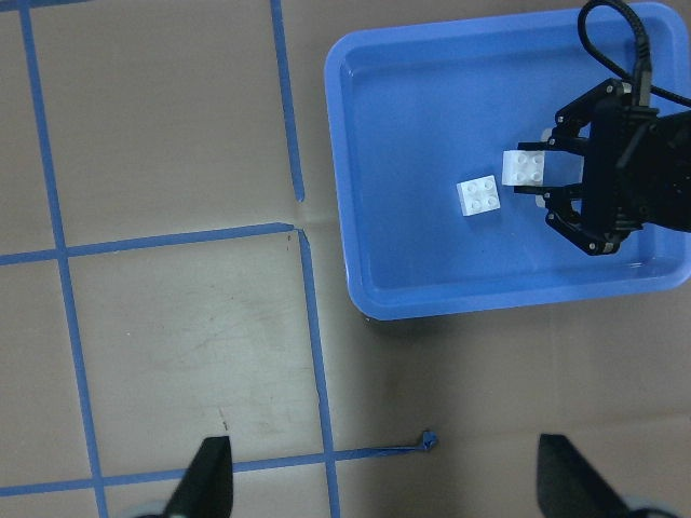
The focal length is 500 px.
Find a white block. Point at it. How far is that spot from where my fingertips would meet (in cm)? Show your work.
Where the fingertips would meet: at (387, 440), depth: about 16.0 cm
White block: at (478, 194), depth: about 47.4 cm
Ahead = object depth - fingertip depth = 47.4 - 16.0 = 31.4 cm
Right of the fingertips: about 11.1 cm
Down from the fingertips: about -12.0 cm
Total distance = sqrt(ahead^2 + right^2 + down^2) = sqrt(31.4^2 + 11.1^2 + (-12.0)^2) = 35.4 cm
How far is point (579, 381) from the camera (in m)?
0.510
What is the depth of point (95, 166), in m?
0.492
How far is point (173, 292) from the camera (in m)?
0.502
